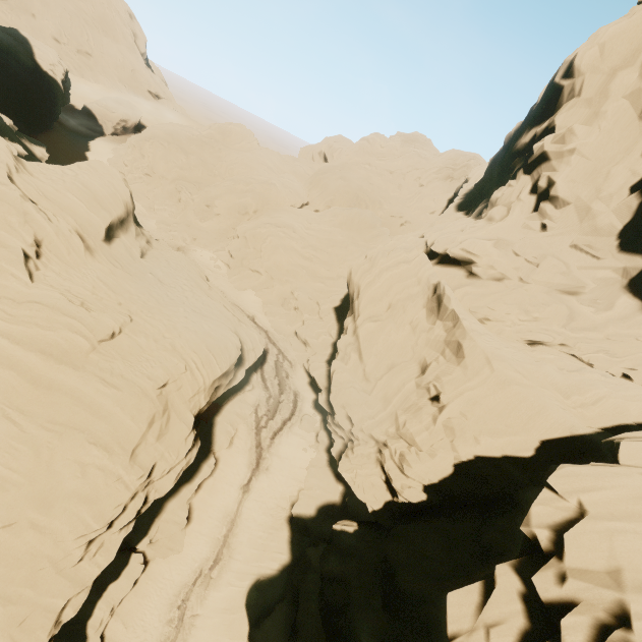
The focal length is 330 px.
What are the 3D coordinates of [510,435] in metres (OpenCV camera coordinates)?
(9.25, 5.62, 15.88)

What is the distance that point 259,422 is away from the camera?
96.1 feet

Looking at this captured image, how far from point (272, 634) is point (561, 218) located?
29.7 meters

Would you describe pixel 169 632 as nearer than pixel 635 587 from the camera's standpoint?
No

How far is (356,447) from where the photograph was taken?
22.6 m

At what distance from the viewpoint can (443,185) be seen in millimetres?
50387

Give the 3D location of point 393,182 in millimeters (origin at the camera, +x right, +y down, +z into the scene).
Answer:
(11814, -22726, 53454)

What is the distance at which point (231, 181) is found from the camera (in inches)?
1851

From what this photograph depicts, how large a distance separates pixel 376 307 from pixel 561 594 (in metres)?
17.4

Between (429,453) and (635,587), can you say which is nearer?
(635,587)

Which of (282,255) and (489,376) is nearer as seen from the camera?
(489,376)

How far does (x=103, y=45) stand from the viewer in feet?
260

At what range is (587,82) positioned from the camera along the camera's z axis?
17059 mm

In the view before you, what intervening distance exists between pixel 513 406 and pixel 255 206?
134ft

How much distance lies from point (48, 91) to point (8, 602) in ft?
219

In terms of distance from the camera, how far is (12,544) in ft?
43.7

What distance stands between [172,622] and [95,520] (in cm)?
1041

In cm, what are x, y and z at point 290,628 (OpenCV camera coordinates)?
(-182, 1816, 1918)

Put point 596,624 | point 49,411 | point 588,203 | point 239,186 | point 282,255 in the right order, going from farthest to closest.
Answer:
point 239,186
point 282,255
point 588,203
point 49,411
point 596,624

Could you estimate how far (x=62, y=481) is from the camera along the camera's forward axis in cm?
1416

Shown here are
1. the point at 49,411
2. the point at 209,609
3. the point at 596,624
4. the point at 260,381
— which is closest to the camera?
the point at 596,624

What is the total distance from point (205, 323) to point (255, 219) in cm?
2604

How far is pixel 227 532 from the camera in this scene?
23.2 m
